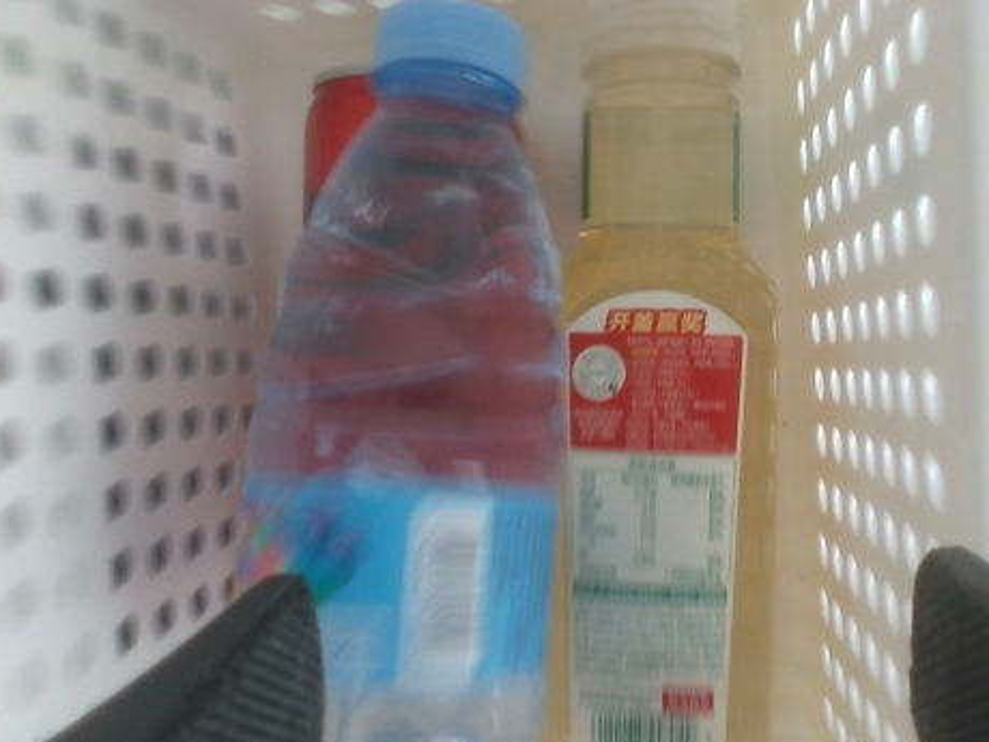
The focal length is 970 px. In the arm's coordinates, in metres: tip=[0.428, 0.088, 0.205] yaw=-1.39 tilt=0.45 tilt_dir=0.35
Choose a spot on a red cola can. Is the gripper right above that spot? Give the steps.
Red cola can: pixel (347, 130)
Spot straight below the gripper: (660, 537)
Gap right in the image: about -0.066 m
Gap up in the image: about 0.096 m
Image right, in the arm's axes = (cos(yaw), sin(yaw)) = (cos(-1.39), sin(-1.39)) = (0.180, -0.984)
Image up, in the arm's axes = (-sin(yaw), cos(yaw)) = (0.984, 0.180)
Move = gap right * image right + gap up * image up = -0.066 * (0.180, -0.984) + 0.096 * (0.984, 0.180) = (0.083, 0.082) m
Target = tip + move = (0.428, 0.088) + (0.083, 0.082) = (0.511, 0.170) m
Length of the move = sqrt(0.083^2 + 0.082^2) = 0.117 m
Lined up (within 0.02 m)? 0.117 >= 0.02, so no
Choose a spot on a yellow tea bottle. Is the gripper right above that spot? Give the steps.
Yellow tea bottle: pixel (663, 431)
Spot straight below the gripper: (660, 537)
Gap right in the image: about 0.003 m
Gap up in the image: about 0.025 m
Image right, in the arm's axes = (cos(yaw), sin(yaw)) = (cos(-1.39), sin(-1.39)) = (0.180, -0.984)
Image up, in the arm's axes = (-sin(yaw), cos(yaw)) = (0.984, 0.180)
Move = gap right * image right + gap up * image up = 0.003 * (0.180, -0.984) + 0.025 * (0.984, 0.180) = (0.025, 0.002) m
Target = tip + move = (0.428, 0.088) + (0.025, 0.002) = (0.453, 0.090) m
Length of the move = sqrt(0.025^2 + 0.002^2) = 0.025 m
Lined up (within 0.02 m)? 0.025 >= 0.02, so no
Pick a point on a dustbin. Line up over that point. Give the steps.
Dustbin: pixel (884, 323)
Spot straight below the gripper: (660, 537)
Gap right in the image: about 0.053 m
Gap up in the image: about 0.046 m
Image right, in the arm's axes = (cos(yaw), sin(yaw)) = (cos(-1.39), sin(-1.39)) = (0.180, -0.984)
Image up, in the arm's axes = (-sin(yaw), cos(yaw)) = (0.984, 0.180)
Move = gap right * image right + gap up * image up = 0.053 * (0.180, -0.984) + 0.046 * (0.984, 0.180) = (0.055, -0.044) m
Target = tip + move = (0.428, 0.088) + (0.055, -0.044) = (0.483, 0.044) m
Length of the move = sqrt(0.055^2 + (-0.044)^2) = 0.070 m
Already lined up (within 0.02 m)? 0.070 >= 0.02, so no
